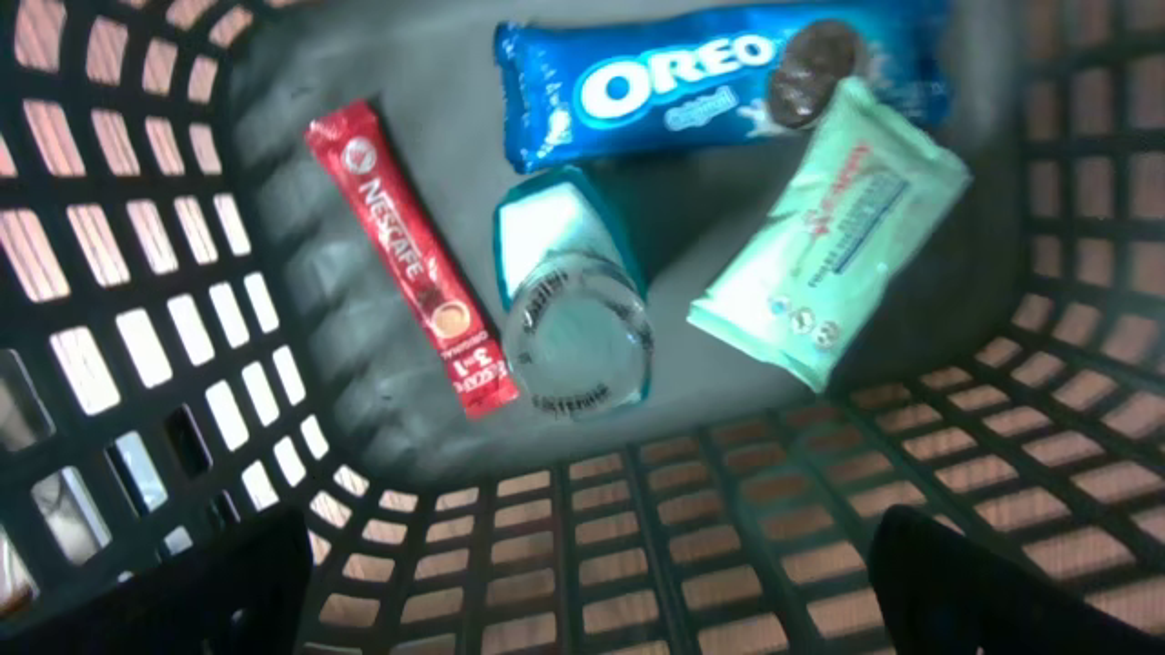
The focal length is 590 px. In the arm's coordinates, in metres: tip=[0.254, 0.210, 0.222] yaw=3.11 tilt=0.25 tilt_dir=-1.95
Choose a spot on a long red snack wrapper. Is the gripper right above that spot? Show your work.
Long red snack wrapper: pixel (346, 137)
Going straight down, the gripper lands at: (548, 307)
Error right in the picture ≈ -0.090 m
Error up in the picture ≈ 0.079 m
Picture right, in the arm's axes = (cos(yaw), sin(yaw)) = (cos(3.11), sin(3.11)) = (-1.000, 0.032)
Picture up, in the arm's axes = (-sin(yaw), cos(yaw)) = (-0.032, -1.000)
Move = error right × picture right + error up × picture up = -0.090 × (-1.000, 0.032) + 0.079 × (-0.032, -1.000) = (0.087, -0.082) m
New position = tip + move = (0.254, 0.210) + (0.087, -0.082) = (0.341, 0.128) m
Distance to move = √(0.087² + (-0.082)²) = 0.120 m
Lined up (within 0.02 m)? 0.120 ≥ 0.02, so no
